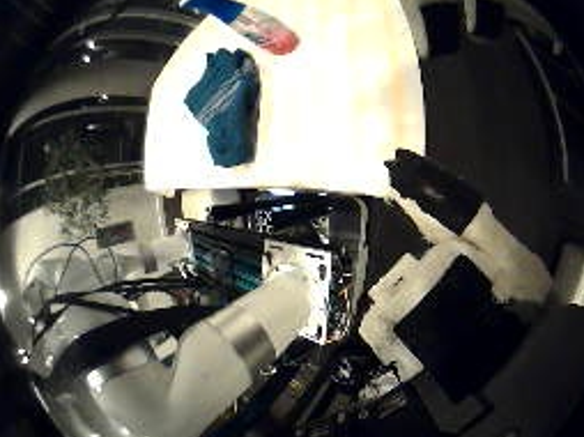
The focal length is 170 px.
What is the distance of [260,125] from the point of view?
1.234 ft

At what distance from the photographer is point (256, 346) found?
6.46 inches

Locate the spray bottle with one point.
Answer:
(244,19)

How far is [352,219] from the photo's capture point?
65.1 centimetres

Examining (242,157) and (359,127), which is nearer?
(359,127)

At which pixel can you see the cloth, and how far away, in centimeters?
(224, 104), 39.7 centimeters

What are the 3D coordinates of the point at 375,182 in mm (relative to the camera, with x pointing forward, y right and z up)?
(256, 132, 58)

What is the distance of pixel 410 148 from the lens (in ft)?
0.714

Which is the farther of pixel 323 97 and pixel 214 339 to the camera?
pixel 323 97

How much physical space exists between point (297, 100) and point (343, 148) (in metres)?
0.146

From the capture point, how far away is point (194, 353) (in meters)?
0.132

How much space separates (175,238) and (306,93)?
55.9 centimetres

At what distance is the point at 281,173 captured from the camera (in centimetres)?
36.0

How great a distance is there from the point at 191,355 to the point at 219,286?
1.180 feet

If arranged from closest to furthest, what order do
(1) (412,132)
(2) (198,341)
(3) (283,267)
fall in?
1. (2) (198,341)
2. (1) (412,132)
3. (3) (283,267)

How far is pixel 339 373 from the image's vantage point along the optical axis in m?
0.862

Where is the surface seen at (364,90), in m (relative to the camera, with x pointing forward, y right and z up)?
(0.241, 0.115, 0.218)

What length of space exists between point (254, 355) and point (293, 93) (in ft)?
1.440

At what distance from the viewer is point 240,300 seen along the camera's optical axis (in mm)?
224
